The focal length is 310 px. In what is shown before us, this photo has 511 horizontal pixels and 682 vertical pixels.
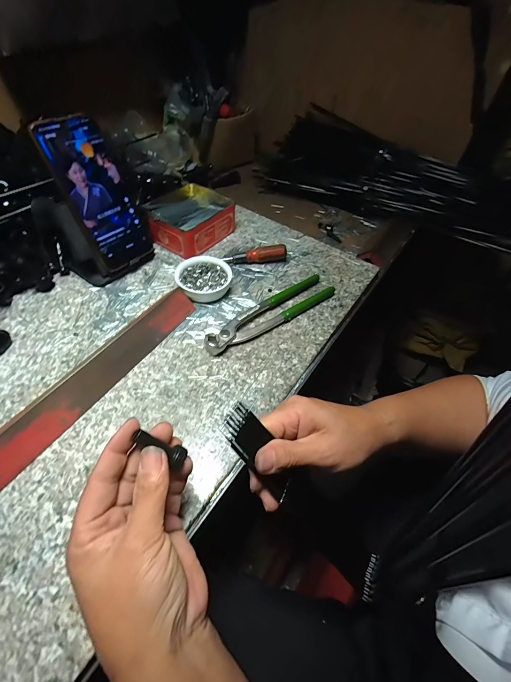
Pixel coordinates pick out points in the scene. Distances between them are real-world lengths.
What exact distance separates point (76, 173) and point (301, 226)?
393 millimetres

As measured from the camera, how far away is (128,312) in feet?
1.30

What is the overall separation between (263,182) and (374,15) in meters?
0.30

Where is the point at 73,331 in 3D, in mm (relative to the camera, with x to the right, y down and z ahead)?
(-215, -11, 373)

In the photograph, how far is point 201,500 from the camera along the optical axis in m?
0.27

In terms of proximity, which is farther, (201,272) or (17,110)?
(17,110)

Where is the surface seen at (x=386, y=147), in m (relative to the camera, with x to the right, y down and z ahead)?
(0.269, -0.397, 0.637)

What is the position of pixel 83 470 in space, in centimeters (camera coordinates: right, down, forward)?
(-15.0, 11.3, 27.5)

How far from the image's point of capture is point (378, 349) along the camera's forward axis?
90.8 centimetres

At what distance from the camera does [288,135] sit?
0.72 m

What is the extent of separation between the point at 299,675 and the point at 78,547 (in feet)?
0.91

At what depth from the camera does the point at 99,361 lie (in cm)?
32.2

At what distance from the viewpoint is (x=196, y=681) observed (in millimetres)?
165

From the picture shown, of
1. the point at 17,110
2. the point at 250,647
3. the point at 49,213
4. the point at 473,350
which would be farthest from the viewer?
the point at 473,350

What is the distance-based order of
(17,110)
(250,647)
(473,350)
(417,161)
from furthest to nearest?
(473,350), (417,161), (17,110), (250,647)

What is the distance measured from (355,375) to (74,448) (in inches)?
31.11

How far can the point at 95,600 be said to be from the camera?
0.532 ft

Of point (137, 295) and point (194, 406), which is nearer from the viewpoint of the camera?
point (194, 406)

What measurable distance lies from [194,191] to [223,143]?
21.6cm

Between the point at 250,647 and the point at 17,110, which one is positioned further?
the point at 17,110

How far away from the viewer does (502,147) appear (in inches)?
27.71

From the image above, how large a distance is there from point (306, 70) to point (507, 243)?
2.102 ft

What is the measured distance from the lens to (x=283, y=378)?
0.35 metres
